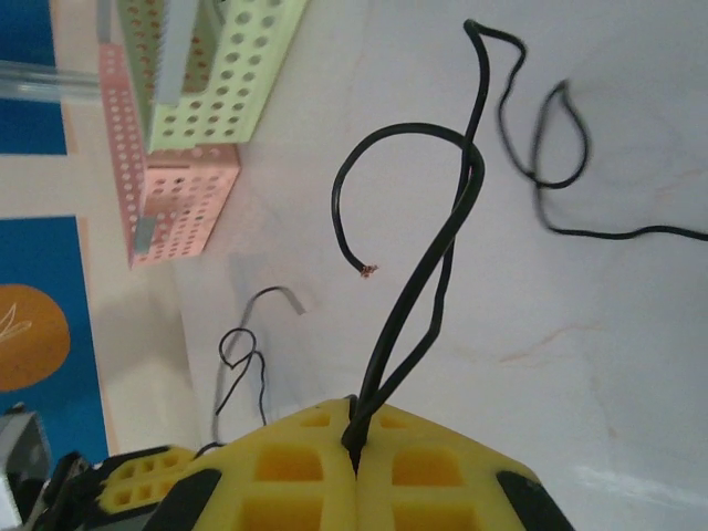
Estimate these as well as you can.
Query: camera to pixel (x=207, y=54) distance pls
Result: Roughly 274 mm
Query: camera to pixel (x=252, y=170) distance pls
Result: Roughly 372 mm
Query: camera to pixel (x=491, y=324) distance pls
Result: Roughly 174 mm
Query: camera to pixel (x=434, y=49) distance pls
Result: Roughly 183 mm
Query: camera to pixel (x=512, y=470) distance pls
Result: Roughly 63 mm
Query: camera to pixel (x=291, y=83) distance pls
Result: Roughly 295 mm
